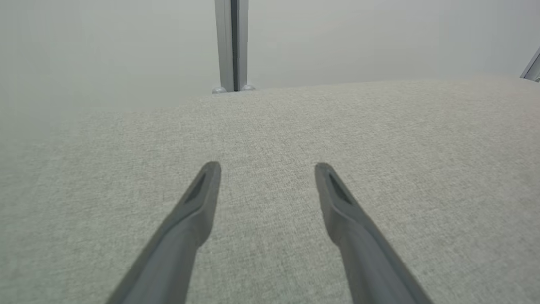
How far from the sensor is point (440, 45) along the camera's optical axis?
2.184ft

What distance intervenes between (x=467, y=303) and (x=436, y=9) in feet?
2.364

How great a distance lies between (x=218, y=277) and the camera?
125 millimetres

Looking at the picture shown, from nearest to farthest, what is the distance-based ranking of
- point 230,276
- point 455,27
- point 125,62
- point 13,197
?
point 230,276, point 13,197, point 125,62, point 455,27

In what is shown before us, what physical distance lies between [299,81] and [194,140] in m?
0.473

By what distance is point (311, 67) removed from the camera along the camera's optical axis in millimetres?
615

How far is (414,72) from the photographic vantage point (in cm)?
70.0

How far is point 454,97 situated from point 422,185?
198 millimetres

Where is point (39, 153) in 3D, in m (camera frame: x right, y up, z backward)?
(-0.186, -0.001, -0.198)

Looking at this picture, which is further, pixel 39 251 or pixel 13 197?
pixel 13 197

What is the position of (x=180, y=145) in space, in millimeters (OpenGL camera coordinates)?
(-74, 6, -206)

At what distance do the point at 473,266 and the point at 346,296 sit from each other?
0.255 ft

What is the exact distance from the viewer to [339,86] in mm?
313

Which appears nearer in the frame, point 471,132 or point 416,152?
point 416,152

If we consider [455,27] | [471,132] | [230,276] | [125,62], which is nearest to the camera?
[230,276]

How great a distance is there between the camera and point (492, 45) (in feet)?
2.332

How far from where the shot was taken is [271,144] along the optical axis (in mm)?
209

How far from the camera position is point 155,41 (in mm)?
485

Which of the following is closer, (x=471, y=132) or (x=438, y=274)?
(x=438, y=274)

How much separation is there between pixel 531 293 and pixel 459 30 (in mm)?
770

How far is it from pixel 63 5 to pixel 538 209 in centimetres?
66.2

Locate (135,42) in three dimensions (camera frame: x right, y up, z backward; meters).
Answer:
(-0.259, 0.211, -0.476)

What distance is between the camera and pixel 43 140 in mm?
213
